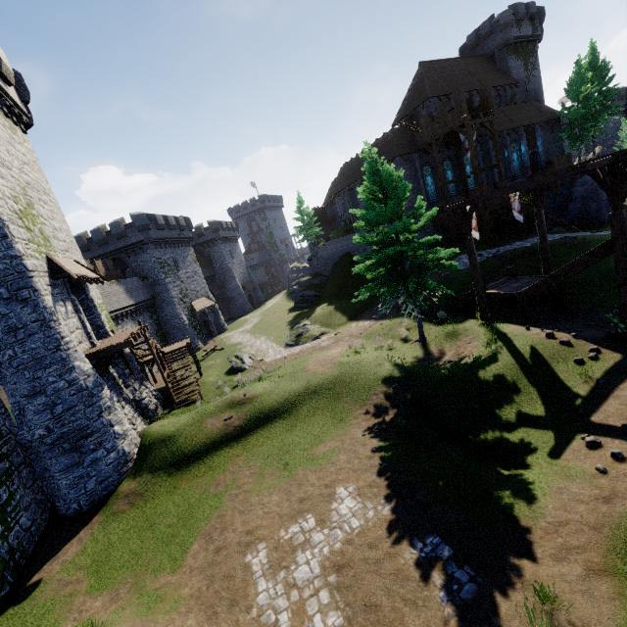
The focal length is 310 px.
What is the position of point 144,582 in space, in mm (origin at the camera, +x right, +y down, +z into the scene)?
(-4986, 7935, 9250)

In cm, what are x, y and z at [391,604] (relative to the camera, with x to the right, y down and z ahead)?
(162, 607, 653)

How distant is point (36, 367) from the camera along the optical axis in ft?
41.2

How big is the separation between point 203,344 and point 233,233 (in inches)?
1122

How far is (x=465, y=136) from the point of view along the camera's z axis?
26.8 m

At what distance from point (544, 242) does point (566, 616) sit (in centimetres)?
1876

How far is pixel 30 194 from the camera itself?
16266mm

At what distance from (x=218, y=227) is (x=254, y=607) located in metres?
54.0

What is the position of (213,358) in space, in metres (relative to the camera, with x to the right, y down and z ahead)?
(-10.68, 4.74, 33.34)

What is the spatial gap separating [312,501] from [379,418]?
15.2 feet

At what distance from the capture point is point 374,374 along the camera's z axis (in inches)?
630

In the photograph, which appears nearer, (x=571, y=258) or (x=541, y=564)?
(x=541, y=564)

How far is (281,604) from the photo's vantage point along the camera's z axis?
287 inches

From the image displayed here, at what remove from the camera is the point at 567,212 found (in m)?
39.1

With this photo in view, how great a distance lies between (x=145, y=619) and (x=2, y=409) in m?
10.7

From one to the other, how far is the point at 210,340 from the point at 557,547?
41.7 meters

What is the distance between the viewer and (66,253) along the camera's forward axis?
18.1m

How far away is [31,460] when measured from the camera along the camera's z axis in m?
12.9

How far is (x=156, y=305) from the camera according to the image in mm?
37438

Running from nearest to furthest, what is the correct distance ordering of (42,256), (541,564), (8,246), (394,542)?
1. (541,564)
2. (394,542)
3. (8,246)
4. (42,256)

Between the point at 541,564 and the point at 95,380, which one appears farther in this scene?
the point at 95,380

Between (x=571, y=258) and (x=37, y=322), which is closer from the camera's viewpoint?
(x=37, y=322)

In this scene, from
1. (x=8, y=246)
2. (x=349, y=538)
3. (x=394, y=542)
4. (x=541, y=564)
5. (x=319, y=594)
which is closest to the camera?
(x=541, y=564)
